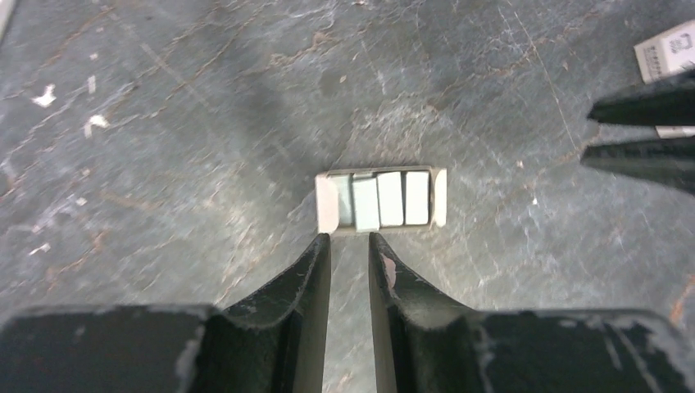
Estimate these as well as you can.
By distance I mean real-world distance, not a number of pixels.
straight-line distance the spot at pixel x=581, y=243 to the spot at pixel x=499, y=263 = 0.052 metres
the spot at pixel x=274, y=172 distance from viewpoint = 0.186 metres
range to the spot at pixel x=619, y=151 = 0.110 metres
the spot at pixel x=562, y=250 distance to camera = 0.211 metres
the spot at pixel x=499, y=263 z distance from camera = 0.208 metres
the spot at pixel x=658, y=35 observed depth = 0.188 metres
